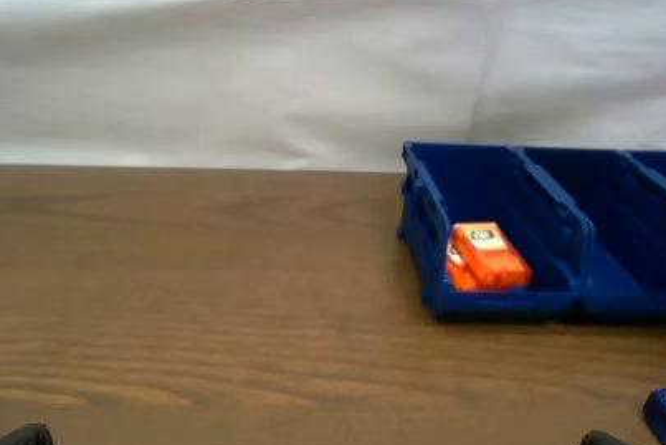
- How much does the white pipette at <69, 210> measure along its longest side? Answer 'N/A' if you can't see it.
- N/A
